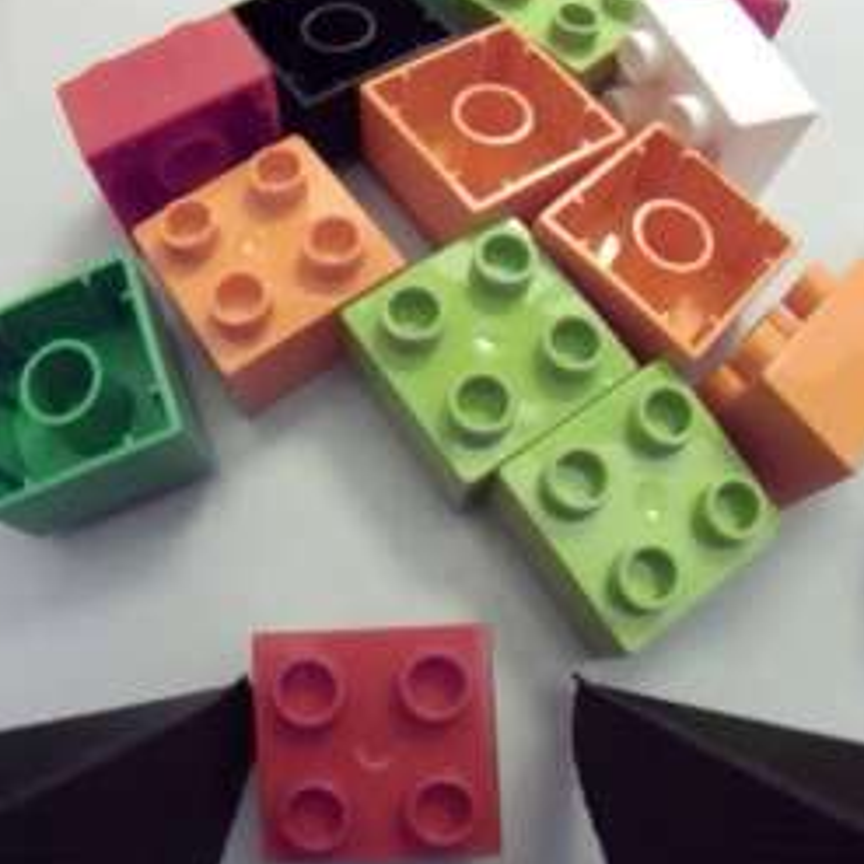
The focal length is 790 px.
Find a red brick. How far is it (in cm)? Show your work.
Position in the image: (372, 795)
Endpoints: (257, 751), (494, 739)
Size in pixels = sqrt((494 - 257)^2 + (751 - 739)^2) = 237 px
Actual size: about 3.1 cm
Depth = focal length * actual size / size in pixels = 790 * 3.1 / 237 = 10.3 cm
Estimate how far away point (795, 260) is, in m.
0.137
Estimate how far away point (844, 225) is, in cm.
14.0
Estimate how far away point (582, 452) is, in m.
0.104
